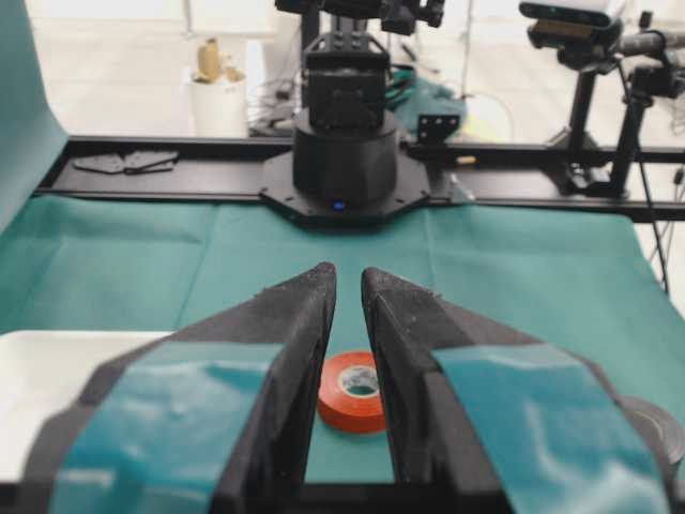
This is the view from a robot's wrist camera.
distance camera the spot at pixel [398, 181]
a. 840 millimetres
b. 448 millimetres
a. 840 millimetres

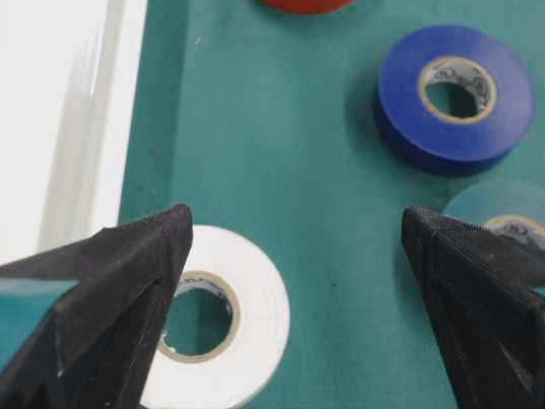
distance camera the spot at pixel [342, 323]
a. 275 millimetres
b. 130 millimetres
a. 275 millimetres

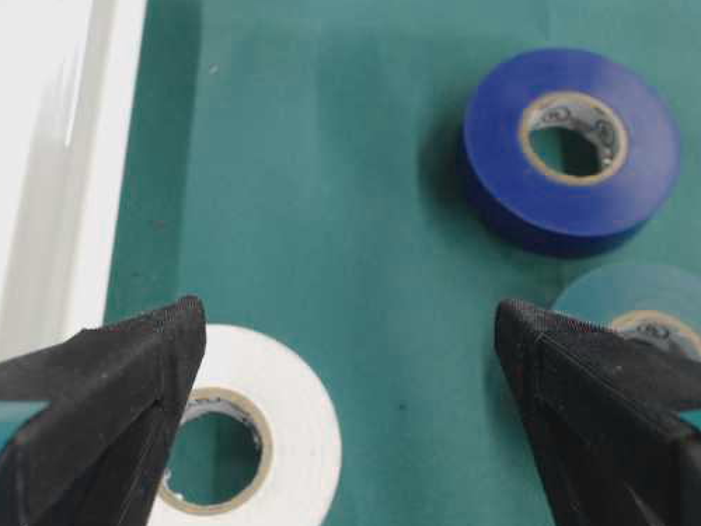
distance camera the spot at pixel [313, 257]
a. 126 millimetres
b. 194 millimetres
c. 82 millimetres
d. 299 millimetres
d. 299 millimetres

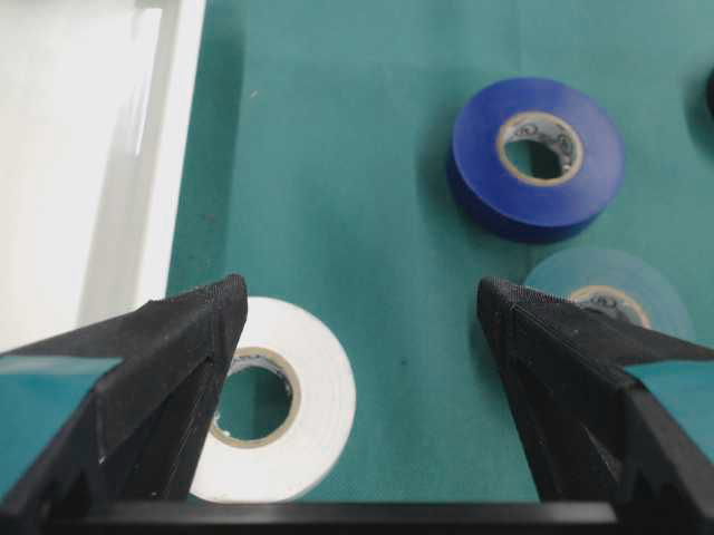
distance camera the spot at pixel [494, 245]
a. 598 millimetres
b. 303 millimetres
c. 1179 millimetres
b. 303 millimetres

